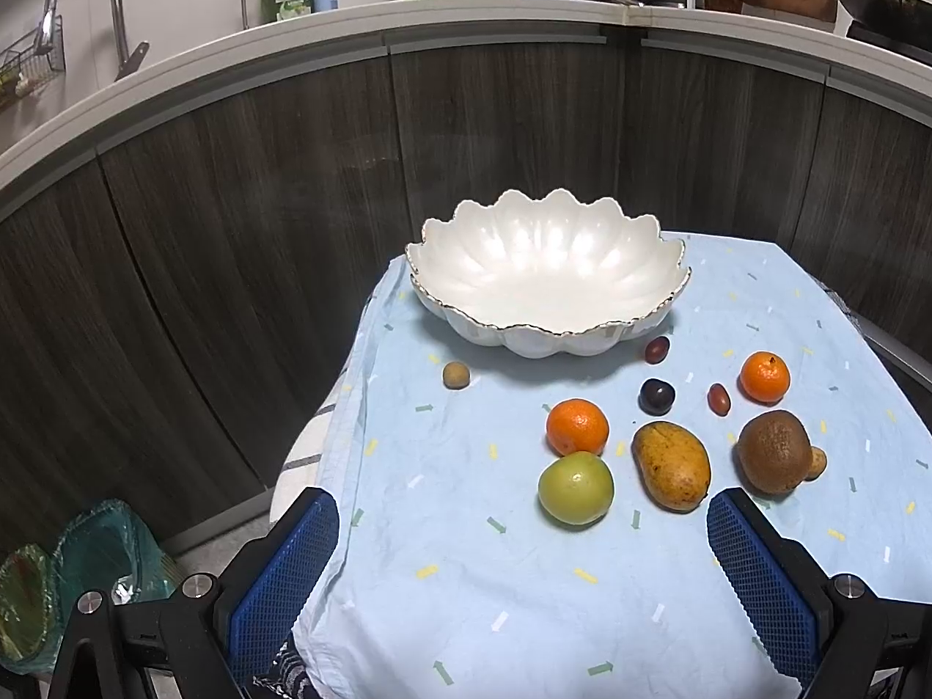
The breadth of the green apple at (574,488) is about 4.7 centimetres.
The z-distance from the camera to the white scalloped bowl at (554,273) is 52.1 centimetres.
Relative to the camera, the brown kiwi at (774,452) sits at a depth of 27.2 centimetres.
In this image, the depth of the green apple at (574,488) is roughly 26.3 centimetres.
